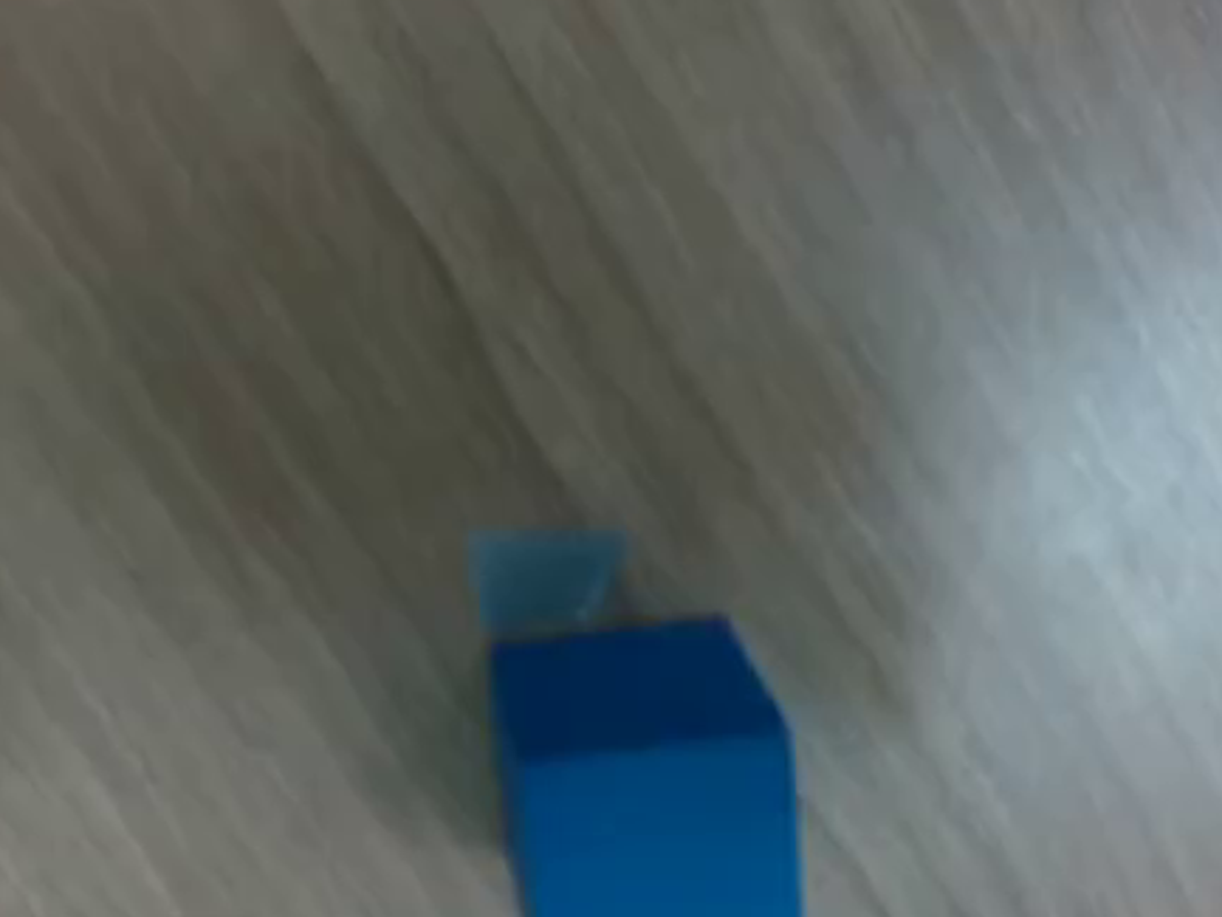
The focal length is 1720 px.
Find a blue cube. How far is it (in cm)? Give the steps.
Pixel: (644, 743)
Edge pixels: (510, 827), (793, 795)
Size in pixels = √((793 − 510)² + (827 − 795)²) = 285 px
Real size ≈ 2.6 cm
Depth = focal length × real size / size in pixels = 1720 × 2.6 / 285 = 15.7 cm
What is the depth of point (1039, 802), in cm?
18.8
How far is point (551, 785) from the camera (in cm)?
15.6
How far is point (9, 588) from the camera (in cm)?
17.6
